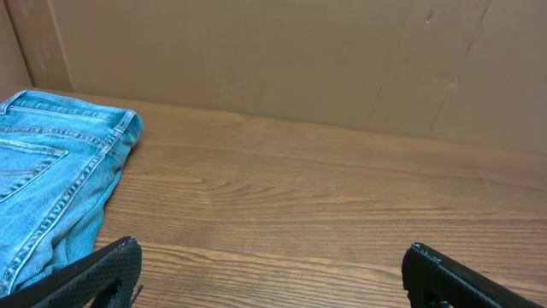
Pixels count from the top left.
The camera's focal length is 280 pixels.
Prompt: fingertips to the denim under 20 centimetres? True or false?
Response: False

